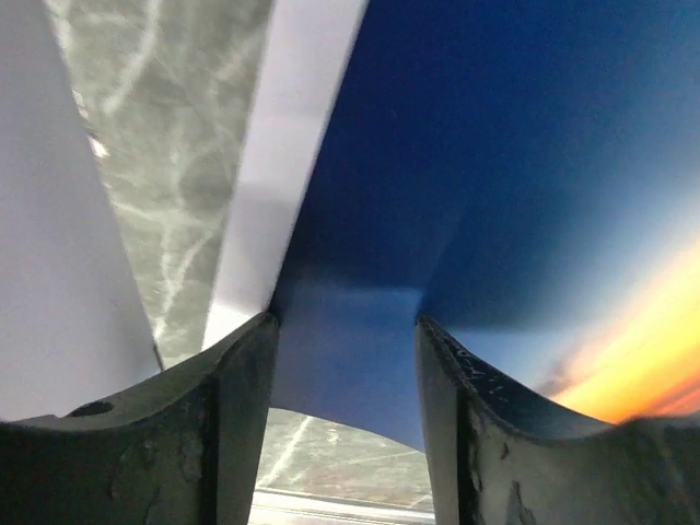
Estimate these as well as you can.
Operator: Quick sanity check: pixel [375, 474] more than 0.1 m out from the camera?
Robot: yes
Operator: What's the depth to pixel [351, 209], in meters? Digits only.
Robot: 0.122
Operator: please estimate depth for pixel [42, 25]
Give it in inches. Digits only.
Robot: 4.0
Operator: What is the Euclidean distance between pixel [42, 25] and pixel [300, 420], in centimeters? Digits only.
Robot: 15.8
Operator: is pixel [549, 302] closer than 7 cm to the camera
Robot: no
